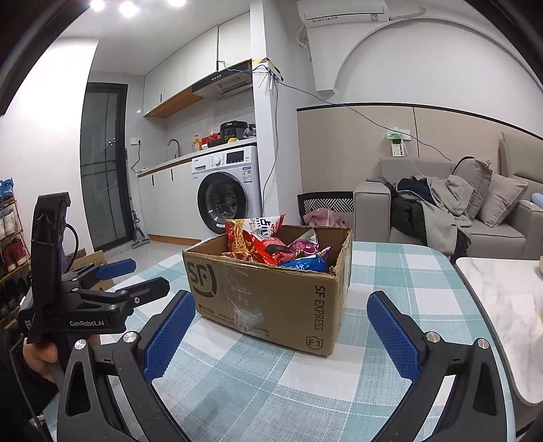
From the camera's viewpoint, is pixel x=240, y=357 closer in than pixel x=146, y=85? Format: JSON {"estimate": true}
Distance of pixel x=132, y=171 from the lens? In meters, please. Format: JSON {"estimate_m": 1.99}
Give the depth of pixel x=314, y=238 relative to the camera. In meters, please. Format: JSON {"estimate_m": 0.31}
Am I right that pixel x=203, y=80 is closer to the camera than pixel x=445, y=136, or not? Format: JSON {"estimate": false}
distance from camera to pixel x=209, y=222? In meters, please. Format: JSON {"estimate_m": 1.60}
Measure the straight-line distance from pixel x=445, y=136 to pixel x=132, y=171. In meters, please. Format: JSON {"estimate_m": 3.29}
